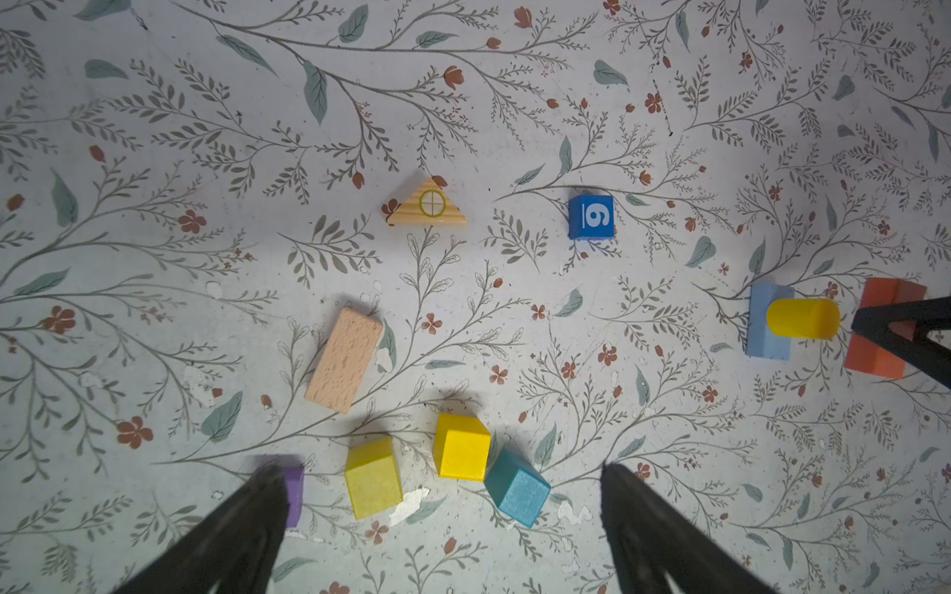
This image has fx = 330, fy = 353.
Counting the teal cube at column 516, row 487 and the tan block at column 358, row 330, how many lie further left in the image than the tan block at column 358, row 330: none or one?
None
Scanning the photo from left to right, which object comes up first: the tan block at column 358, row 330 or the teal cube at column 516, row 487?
The tan block
